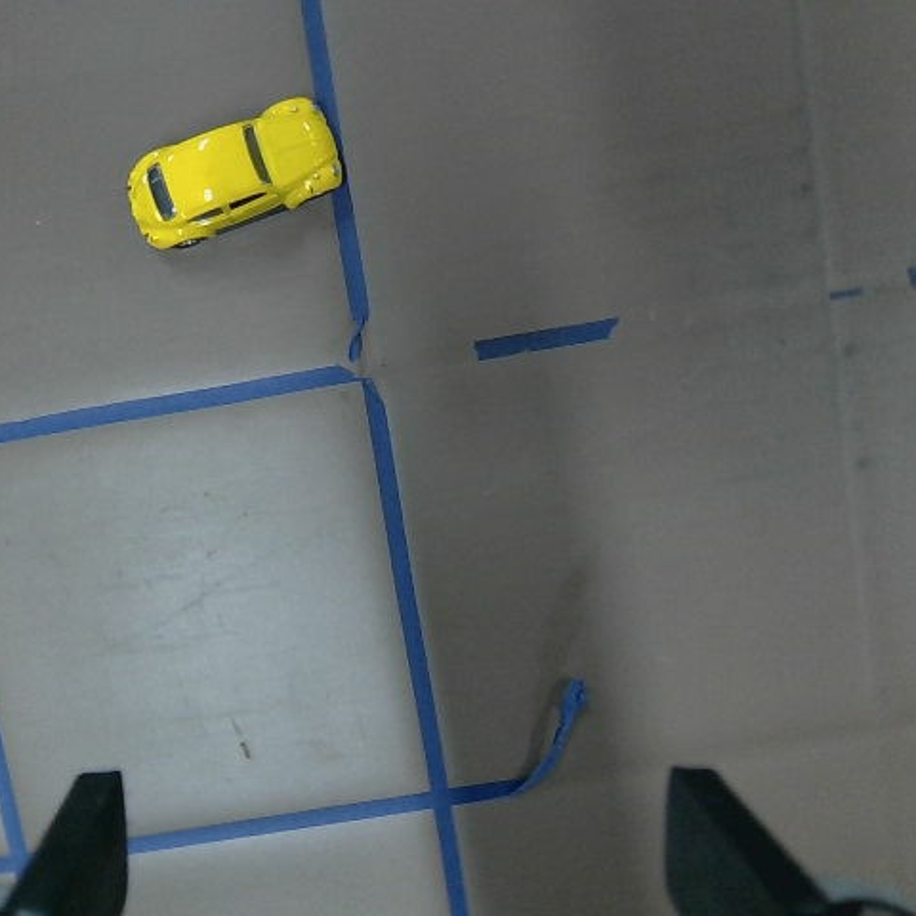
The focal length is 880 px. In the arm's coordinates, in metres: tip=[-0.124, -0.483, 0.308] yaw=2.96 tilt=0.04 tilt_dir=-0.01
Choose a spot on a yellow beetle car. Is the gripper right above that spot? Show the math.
Yellow beetle car: pixel (231, 176)
Where the gripper would land: (375, 503)
Offset right in the picture ≈ -0.069 m
Offset up in the picture ≈ 0.164 m
Picture right, in the arm's axes = (cos(yaw), sin(yaw)) = (cos(2.96), sin(2.96)) = (-0.984, 0.181)
Picture up, in the arm's axes = (-sin(yaw), cos(yaw)) = (-0.181, -0.984)
Move = offset right · picture right + offset up · picture up = -0.069 · (-0.984, 0.181) + 0.164 · (-0.181, -0.984) = (0.038, -0.174) m
Goal = tip + move = (-0.124, -0.483) + (0.038, -0.174) = (-0.086, -0.657) m
Length of the move = √(0.038² + (-0.174)²) = 0.178 m
Lined up (within 0.02 m)? 0.178 ≥ 0.02, so no
